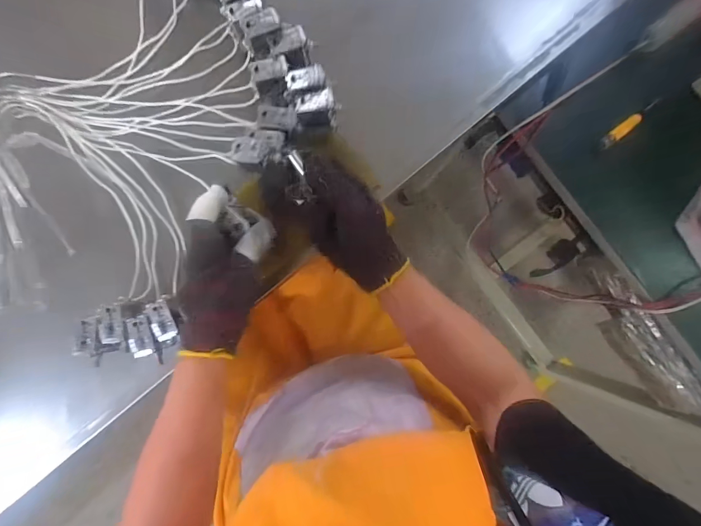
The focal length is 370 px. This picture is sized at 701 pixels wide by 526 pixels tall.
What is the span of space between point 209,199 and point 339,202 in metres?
0.125

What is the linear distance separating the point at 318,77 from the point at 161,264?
269 mm

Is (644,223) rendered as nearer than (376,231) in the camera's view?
No

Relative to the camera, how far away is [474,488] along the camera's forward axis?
0.714 feet

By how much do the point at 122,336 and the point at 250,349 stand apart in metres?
0.208

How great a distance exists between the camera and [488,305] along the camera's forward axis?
124.5 cm

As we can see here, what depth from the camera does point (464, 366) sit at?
35.0cm

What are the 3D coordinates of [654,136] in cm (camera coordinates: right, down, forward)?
(46.9, -19.5, 56.2)

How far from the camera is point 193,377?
31.3cm

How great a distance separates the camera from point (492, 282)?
46.42 inches

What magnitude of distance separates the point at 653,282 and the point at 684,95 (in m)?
0.275

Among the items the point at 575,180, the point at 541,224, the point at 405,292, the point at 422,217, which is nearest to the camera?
the point at 405,292

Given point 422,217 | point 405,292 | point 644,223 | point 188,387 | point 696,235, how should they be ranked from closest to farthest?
point 188,387, point 405,292, point 696,235, point 644,223, point 422,217

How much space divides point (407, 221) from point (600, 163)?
2.311 feet

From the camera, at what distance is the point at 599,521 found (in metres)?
0.184

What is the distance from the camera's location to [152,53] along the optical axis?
0.438 meters

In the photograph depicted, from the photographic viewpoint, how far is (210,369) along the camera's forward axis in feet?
1.056

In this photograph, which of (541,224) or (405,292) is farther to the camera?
(541,224)

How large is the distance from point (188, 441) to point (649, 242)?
0.672 m

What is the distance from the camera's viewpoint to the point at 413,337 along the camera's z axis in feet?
1.233

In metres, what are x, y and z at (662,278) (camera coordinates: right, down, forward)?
(0.477, 0.024, 0.557)

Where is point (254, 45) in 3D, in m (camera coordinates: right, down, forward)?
(-0.104, -0.234, 0.395)

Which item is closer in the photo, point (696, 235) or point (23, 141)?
point (23, 141)
